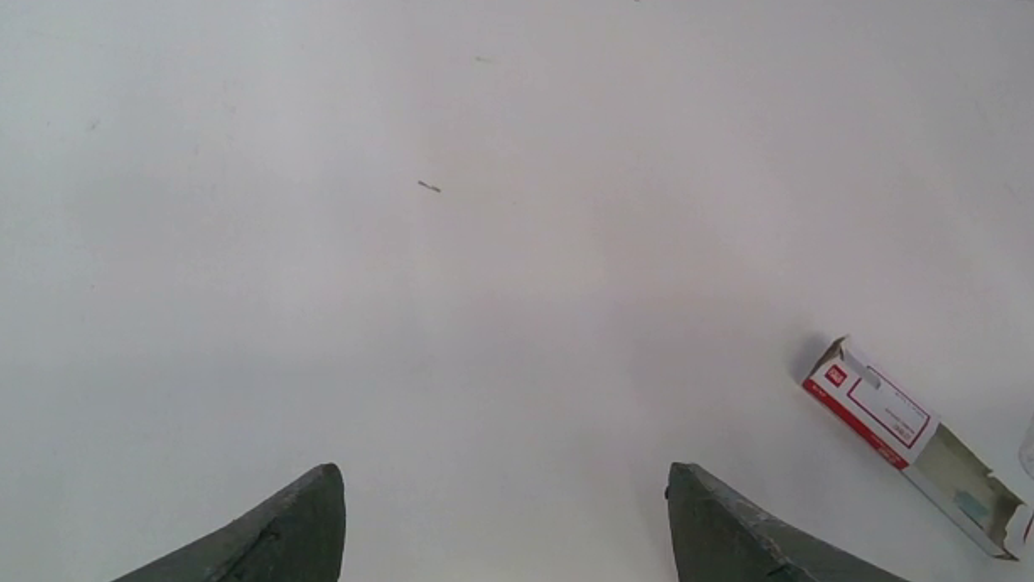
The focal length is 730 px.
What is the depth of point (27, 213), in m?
0.310
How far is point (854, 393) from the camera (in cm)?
37.9
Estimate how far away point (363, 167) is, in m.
0.375
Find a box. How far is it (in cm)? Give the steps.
Position in the image: (901, 427)
Endpoints: (822, 358), (1024, 541)
Span in the image = sqrt((1024 - 822)^2 + (541 - 358)^2) = 273 px
True span: about 14.1 cm
Distance = focal length * true span / span in the image = 730 * 14.1 / 273 = 37.7 cm
